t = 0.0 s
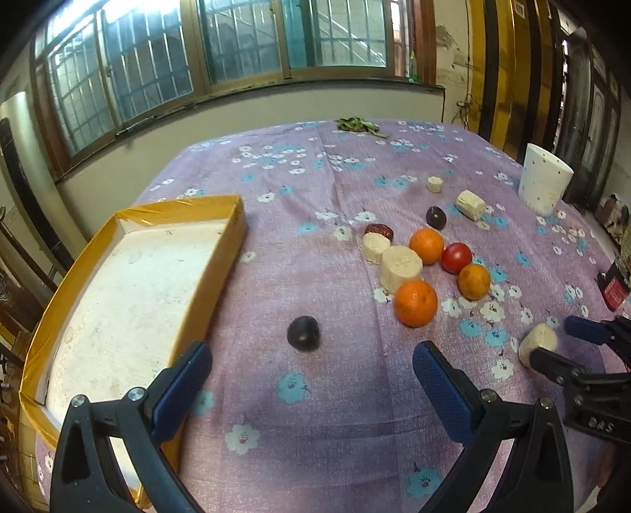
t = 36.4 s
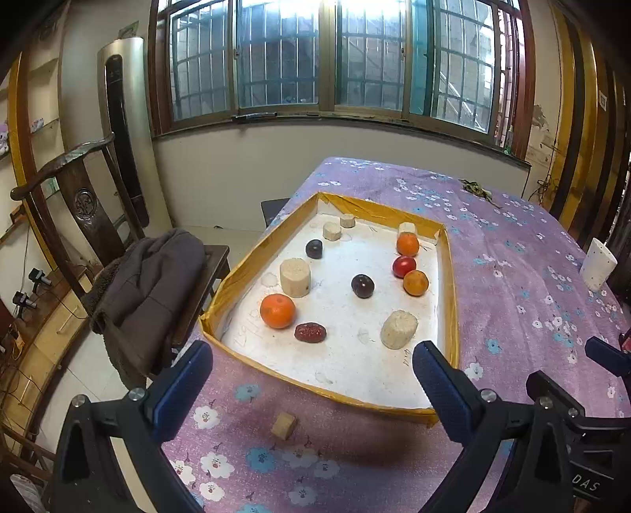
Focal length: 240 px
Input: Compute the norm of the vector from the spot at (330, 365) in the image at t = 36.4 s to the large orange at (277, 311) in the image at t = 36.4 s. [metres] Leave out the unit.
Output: 0.070
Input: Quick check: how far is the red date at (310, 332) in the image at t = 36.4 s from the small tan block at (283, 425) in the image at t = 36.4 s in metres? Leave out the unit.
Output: 0.091
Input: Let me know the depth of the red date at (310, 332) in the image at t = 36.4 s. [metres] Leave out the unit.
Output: 0.222
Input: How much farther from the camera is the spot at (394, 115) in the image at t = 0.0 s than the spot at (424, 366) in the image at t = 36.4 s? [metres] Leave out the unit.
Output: 1.020
